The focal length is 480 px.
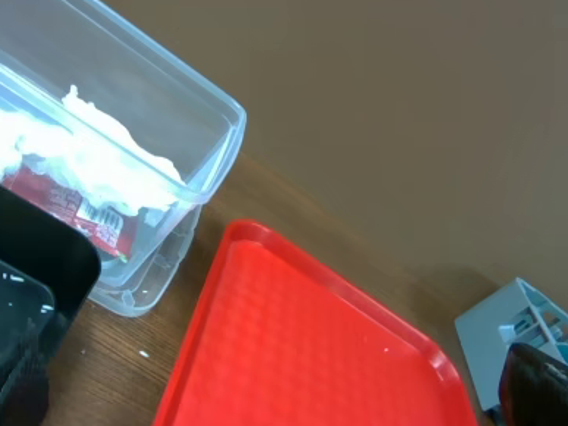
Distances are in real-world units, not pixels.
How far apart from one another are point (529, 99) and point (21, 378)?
594mm

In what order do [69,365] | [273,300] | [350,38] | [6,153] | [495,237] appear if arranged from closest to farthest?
[69,365]
[6,153]
[273,300]
[350,38]
[495,237]

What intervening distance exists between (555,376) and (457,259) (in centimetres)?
61.2

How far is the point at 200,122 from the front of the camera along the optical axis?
41.3 centimetres

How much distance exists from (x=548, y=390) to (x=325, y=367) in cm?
33.4

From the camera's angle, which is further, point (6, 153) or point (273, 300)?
point (273, 300)

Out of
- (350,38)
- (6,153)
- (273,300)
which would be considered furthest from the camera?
(350,38)

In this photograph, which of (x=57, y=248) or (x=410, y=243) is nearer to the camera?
(x=57, y=248)

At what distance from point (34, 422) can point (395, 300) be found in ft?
1.738

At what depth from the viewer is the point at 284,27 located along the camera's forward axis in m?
0.540

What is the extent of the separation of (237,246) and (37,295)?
0.665 feet

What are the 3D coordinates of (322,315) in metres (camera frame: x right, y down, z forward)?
(0.036, 0.096, 0.454)

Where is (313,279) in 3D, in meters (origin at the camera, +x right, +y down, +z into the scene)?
(0.030, 0.068, 0.491)

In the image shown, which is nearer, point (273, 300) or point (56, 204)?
point (56, 204)

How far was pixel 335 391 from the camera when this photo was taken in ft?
1.268

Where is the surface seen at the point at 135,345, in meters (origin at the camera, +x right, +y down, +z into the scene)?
(-0.093, 0.083, 0.299)

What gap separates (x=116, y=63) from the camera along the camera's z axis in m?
0.398

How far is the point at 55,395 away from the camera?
0.245m

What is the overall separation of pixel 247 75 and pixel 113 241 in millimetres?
315

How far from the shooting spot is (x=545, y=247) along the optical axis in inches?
25.17

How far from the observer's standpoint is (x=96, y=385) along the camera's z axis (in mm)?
263

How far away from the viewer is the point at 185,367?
30.9cm

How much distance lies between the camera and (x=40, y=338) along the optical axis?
0.259 meters
